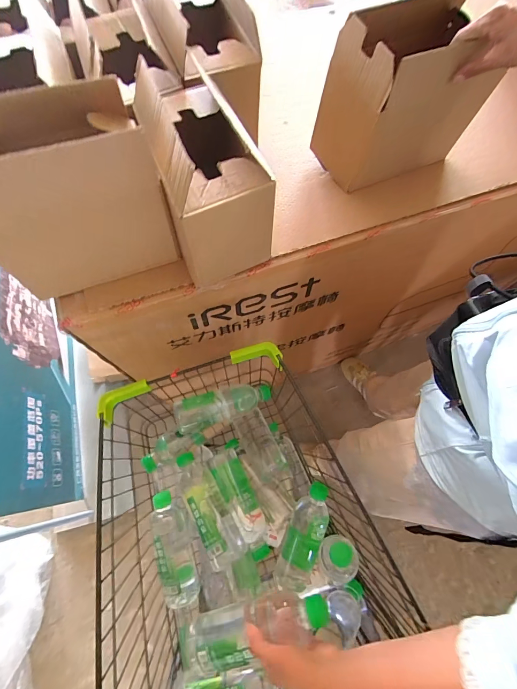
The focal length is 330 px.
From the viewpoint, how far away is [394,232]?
599 millimetres

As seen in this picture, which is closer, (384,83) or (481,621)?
(481,621)

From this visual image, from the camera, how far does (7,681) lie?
856 mm

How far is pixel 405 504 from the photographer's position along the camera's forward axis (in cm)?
54.5

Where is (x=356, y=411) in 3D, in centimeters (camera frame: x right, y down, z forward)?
(36.3, 24.6, 124.7)

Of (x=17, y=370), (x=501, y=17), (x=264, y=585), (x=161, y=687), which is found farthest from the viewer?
(x=17, y=370)

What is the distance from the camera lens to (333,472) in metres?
0.517

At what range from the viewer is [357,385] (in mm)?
1235

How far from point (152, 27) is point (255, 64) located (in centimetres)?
16.9

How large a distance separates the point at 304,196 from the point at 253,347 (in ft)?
1.002

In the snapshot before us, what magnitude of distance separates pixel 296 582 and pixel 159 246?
647mm

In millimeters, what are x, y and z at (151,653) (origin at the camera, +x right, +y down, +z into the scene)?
(-161, 464, 515)

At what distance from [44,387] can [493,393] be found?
1059 mm

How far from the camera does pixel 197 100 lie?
1.541 feet

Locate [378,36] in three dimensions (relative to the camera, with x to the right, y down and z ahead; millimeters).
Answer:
(185, -475, 490)

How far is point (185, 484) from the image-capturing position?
62.5 cm

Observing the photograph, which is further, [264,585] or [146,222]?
[264,585]

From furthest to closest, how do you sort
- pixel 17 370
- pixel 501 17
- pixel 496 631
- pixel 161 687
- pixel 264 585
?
pixel 17 370 → pixel 264 585 → pixel 161 687 → pixel 501 17 → pixel 496 631

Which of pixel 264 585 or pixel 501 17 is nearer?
pixel 501 17

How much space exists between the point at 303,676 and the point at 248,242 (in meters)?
0.537

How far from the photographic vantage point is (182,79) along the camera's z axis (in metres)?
0.477

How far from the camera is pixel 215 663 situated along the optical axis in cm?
44.2

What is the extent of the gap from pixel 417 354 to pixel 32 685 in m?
1.614
